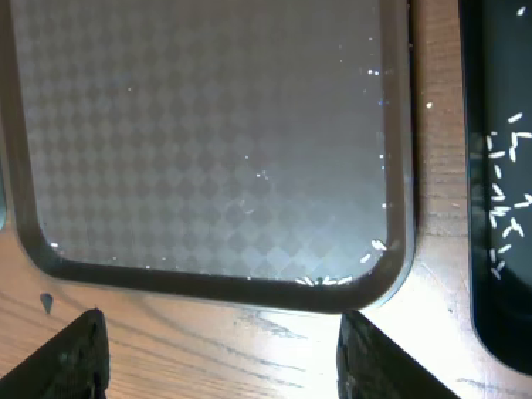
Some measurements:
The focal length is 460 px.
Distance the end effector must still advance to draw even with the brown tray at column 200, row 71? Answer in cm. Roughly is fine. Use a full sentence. Looking down the gripper's axis, the fingertips are behind the brown tray at column 200, row 71 by 22 cm.
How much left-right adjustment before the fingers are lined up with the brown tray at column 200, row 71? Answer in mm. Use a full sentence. The side-to-side move that centers the gripper on the brown tray at column 200, row 71 is 11 mm to the left.
